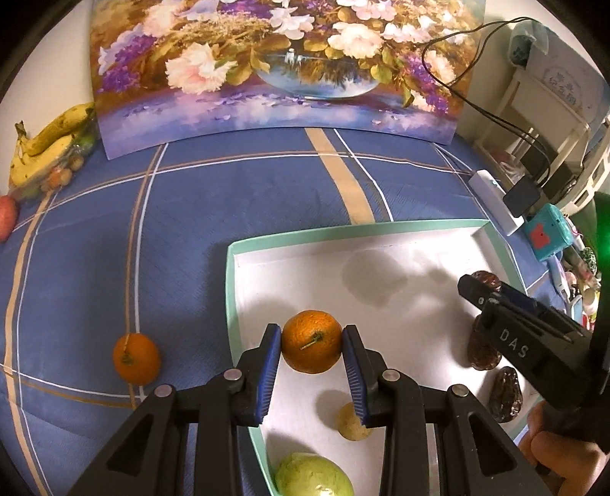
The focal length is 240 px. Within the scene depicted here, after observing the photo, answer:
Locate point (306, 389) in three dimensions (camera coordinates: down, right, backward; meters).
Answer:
(0.092, 0.001, -0.133)

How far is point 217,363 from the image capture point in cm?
13.6

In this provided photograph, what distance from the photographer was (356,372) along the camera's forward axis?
77 mm

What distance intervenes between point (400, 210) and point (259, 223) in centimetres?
14.3

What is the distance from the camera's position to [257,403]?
6.1 cm

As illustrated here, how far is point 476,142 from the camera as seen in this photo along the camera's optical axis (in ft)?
1.47

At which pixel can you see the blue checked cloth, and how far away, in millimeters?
(190, 228), 185 millimeters

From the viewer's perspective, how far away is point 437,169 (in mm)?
306

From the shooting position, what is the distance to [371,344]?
0.16m

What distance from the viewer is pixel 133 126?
0.21 metres

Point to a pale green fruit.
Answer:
[313,477]

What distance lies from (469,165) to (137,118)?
0.55m

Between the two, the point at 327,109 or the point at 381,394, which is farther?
the point at 327,109

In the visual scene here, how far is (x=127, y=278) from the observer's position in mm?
152

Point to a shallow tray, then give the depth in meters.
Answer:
(343, 232), 0.177 meters

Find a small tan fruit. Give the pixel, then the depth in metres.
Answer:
[350, 424], 0.107 metres

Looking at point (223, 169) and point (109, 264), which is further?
point (223, 169)

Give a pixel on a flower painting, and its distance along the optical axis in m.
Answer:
[274,68], 0.227 m

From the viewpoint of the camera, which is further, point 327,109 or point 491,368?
point 327,109

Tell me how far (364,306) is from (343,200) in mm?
102

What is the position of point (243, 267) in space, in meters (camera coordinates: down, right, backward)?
(0.014, -0.046, -0.171)

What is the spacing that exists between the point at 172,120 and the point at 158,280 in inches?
8.37
